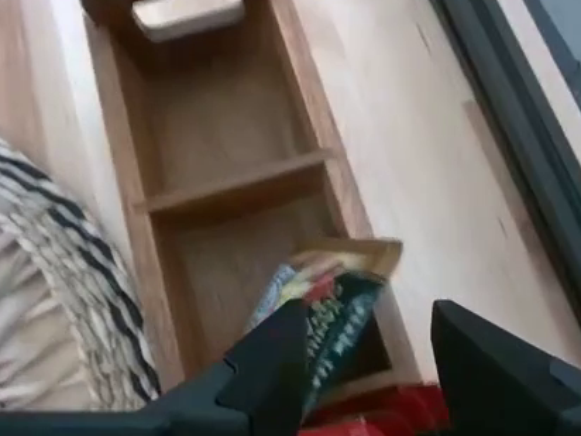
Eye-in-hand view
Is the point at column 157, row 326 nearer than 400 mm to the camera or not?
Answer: yes
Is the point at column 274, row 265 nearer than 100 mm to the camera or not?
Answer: no
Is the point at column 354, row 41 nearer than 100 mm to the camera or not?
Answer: no
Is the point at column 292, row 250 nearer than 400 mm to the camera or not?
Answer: yes
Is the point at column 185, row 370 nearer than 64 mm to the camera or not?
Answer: no
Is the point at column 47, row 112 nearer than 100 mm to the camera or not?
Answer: no
